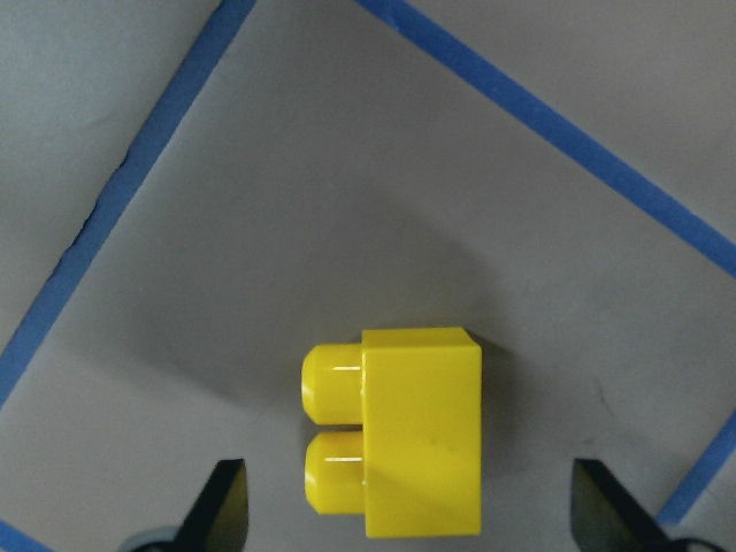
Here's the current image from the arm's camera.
Query: distance camera point (58, 46)
In inches, please.
Result: 6.8 inches
Query: depth from camera for point (62, 220)
In inches, please.
Result: 7.1 inches
Query: Please determine how far apart point (361, 169) and point (355, 143) are. In inches, please.
Result: 0.4 inches
Query: Let me know whether point (361, 169) is farther from the camera than 12 inches.
Result: no
Query: how far is it point (58, 46) to point (565, 33)
In inches, please.
Result: 6.6 inches
Query: Let me know the depth of point (611, 388). In inches, please.
Result: 7.6 inches
Query: camera to point (234, 401) distance pls
In inches, please.
Result: 7.4 inches
Query: Could you estimate how far point (355, 143) is from the camera, in inches?
Result: 7.1 inches
